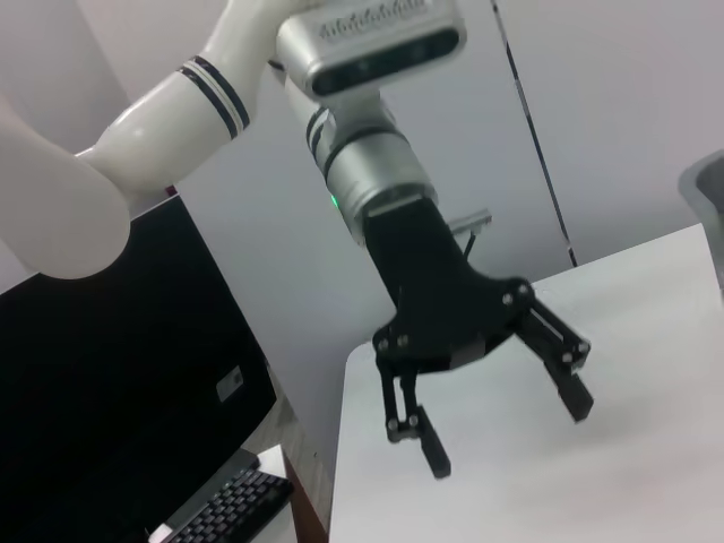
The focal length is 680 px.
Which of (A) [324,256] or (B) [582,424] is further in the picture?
(A) [324,256]

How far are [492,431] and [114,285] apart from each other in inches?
18.71

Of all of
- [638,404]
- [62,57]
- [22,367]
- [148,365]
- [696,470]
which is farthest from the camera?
[62,57]

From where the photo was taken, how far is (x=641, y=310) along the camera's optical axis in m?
0.654

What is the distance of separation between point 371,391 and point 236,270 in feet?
0.759

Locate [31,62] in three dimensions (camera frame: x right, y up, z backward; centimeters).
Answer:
(-112.0, 70.8, -229.5)

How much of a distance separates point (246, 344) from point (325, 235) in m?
0.257

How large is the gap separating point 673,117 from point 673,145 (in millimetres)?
32

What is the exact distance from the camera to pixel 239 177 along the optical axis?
779mm

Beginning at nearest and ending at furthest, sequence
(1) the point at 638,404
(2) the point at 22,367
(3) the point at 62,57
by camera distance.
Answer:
(1) the point at 638,404 < (2) the point at 22,367 < (3) the point at 62,57

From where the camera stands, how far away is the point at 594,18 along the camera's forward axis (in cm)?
70.4

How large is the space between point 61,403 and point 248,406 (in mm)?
284

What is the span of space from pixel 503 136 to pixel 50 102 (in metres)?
2.040

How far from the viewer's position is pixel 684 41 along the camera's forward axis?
2.332 feet

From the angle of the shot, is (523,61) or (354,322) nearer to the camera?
(523,61)

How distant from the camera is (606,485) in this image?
18.85 inches

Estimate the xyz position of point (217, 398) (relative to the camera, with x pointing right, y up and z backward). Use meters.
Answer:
(-0.205, -0.167, -0.932)

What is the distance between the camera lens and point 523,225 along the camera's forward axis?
0.806m

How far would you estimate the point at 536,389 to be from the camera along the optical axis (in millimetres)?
608

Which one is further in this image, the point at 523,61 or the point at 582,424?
the point at 523,61

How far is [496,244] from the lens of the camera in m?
0.816

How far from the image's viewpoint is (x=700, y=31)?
706 millimetres

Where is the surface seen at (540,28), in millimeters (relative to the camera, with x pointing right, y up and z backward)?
(176, 254, -710)
